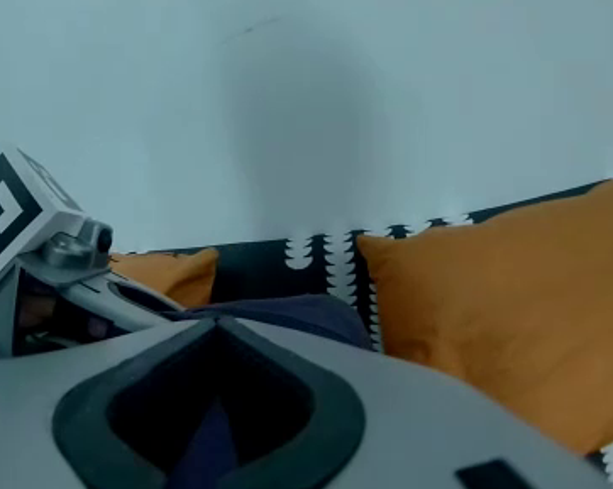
Query: From this vantage point, how far off is the spot at 4,175? Reply in plain English.
Result: The z-distance from the camera to the spot at 4,175 is 6.7 centimetres.
Query: Range to the spot at 393,61? Reply in plain English.
Result: From the lens, the spot at 393,61 is about 34.1 centimetres away.
Query: Estimate depth: the spot at 320,48. Reply in plain English.
Result: The estimated depth of the spot at 320,48 from the camera is 33.4 centimetres.
Query: From the camera, how far is the spot at 263,27? Reply in plain English.
Result: Looking through the camera, the spot at 263,27 is about 31.6 centimetres away.
Query: Who is nearer to the camera, the spot at 44,22 or the spot at 29,126? Reply in plain English.
Result: Of the spot at 44,22 and the spot at 29,126, the camera is closer to the spot at 44,22.
Query: Give an estimate of the distance between the spot at 29,126 and the spot at 263,27. Reply in plain English.
Result: The spot at 29,126 and the spot at 263,27 sit about 73.2 centimetres from each other.
